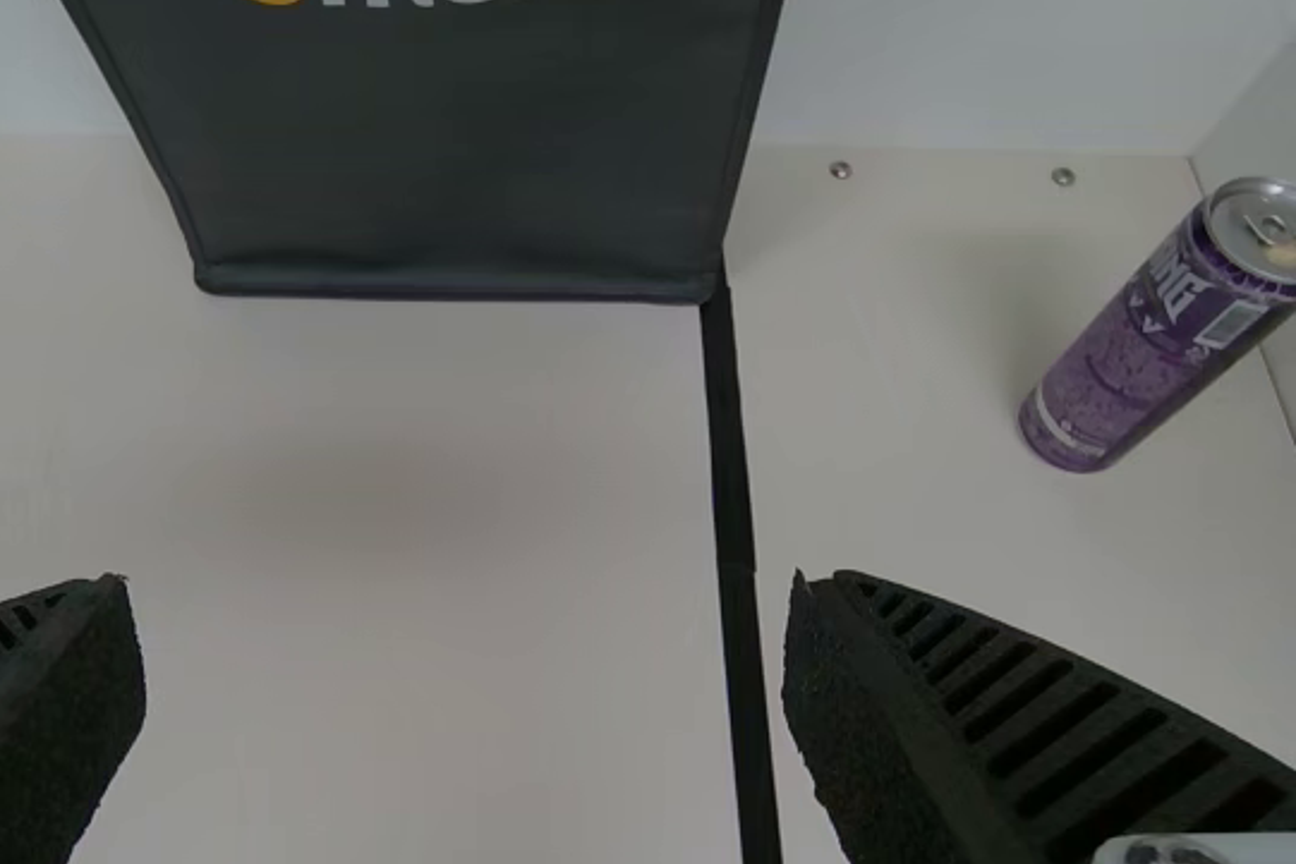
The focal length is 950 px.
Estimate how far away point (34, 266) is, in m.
0.549
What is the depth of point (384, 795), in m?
0.424
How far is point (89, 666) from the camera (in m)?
0.100
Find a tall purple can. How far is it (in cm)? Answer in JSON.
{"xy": [1213, 290], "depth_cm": 37.6}
